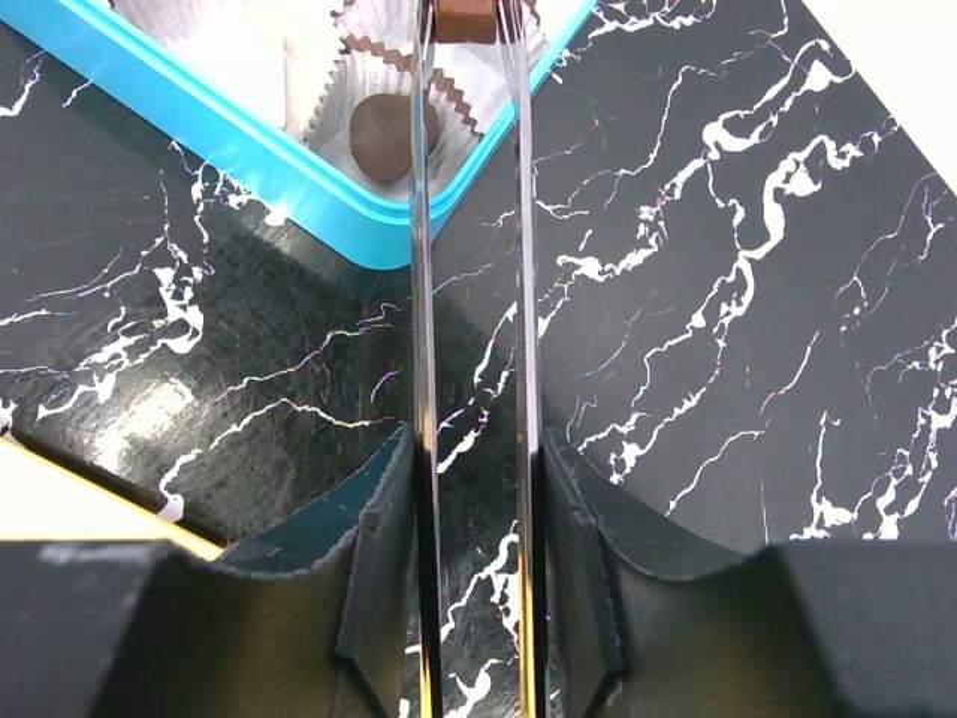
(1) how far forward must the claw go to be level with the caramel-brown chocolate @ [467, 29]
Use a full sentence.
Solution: In the gripper's forward direction, the gap from the tips to the caramel-brown chocolate @ [467, 29] measures 2.9 inches.
